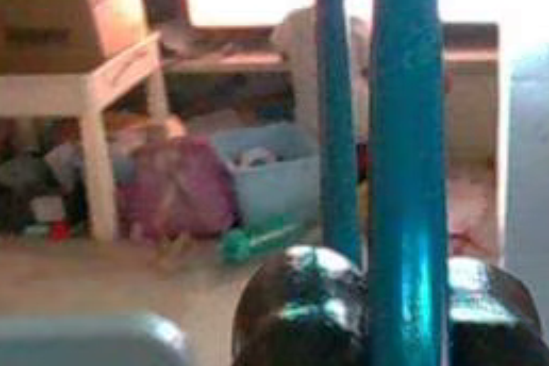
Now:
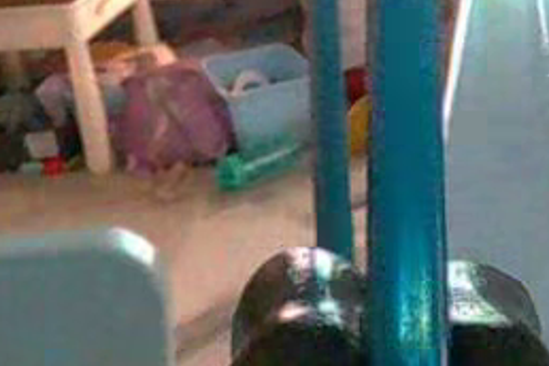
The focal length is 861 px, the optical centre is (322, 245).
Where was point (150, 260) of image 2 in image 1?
[179, 347]
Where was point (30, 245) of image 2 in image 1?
[67, 329]
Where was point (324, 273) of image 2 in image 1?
on the gripper
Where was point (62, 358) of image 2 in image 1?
out of view
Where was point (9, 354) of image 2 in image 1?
out of view
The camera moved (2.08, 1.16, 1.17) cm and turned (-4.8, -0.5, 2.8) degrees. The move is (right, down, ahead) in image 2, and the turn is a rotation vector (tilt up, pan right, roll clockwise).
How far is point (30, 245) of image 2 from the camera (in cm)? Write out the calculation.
Match in image 1: (67, 329)
Lens distortion: small
With the camera's turn undone = (67, 329) rotated by (4.8, 0.5, -2.8) degrees = (79, 269)
Shift in x = 79 − 30 = 49 px
Pixels from centre = 79 − 322 = -243 px
Depth = (focal length × move right − pixels from centre × move ahead) / shift = (861 × 2.08 − (-243) × 1.17) / 49 = (1790.88 − (-284.31)) / 49 = 2075.19 / 49 = 42.4 cm
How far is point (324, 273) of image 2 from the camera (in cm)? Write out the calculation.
Match in image 1: it moves with the camera, so can't triangulate
Depth ≈ 8.4 cm
